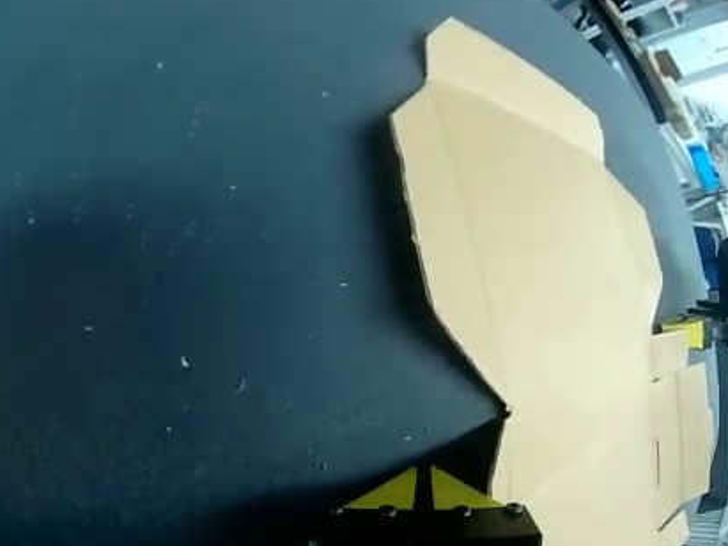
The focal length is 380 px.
Relative to the camera, the spot at [186, 507] sits at a depth of 6.5cm.
Between the spot at [186, 507] and the spot at [362, 39], the distance is 16.6cm.
From the lens, the spot at [546, 348] is about 14.1cm away.
distance from the spot at [496, 371] to the spot at [147, 252] is roughly 11.3cm
Comparing the spot at [147, 252] and the spot at [666, 382], the smaller distance from the camera belongs to the spot at [147, 252].
The scene depth at the spot at [147, 378] is 7.0cm.
